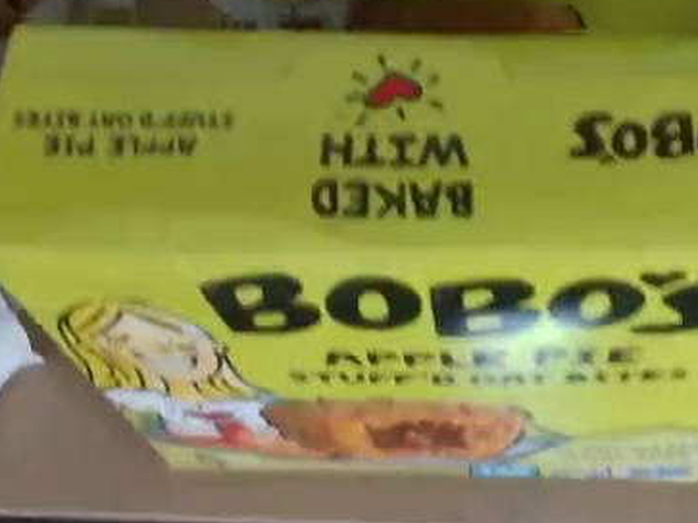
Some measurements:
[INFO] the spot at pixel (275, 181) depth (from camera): 208 mm.
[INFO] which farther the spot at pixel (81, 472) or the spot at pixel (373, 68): The spot at pixel (81, 472).
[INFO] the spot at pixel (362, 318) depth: 223 mm.
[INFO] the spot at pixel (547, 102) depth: 207 mm.
